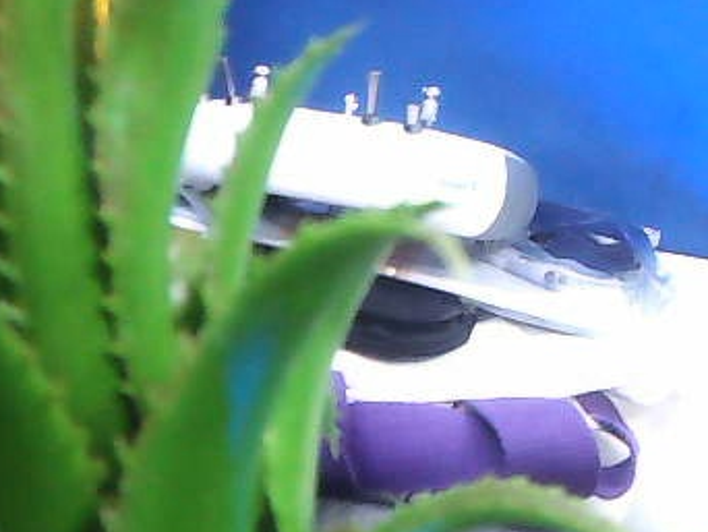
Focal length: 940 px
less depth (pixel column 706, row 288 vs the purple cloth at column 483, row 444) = purple cloth at column 483, row 444
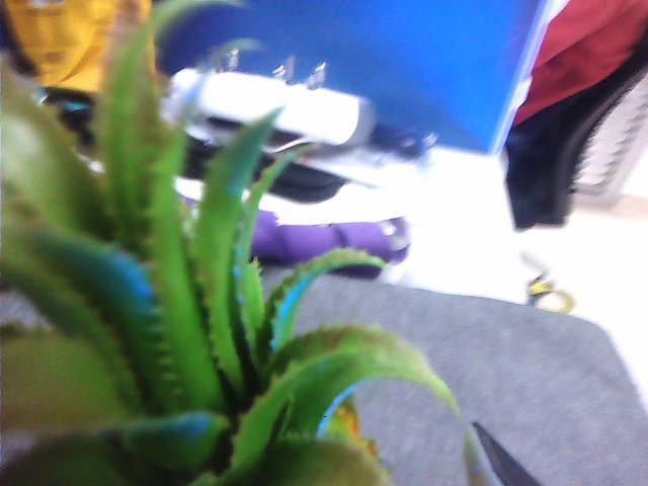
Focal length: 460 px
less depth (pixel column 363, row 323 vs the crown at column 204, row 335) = crown at column 204, row 335
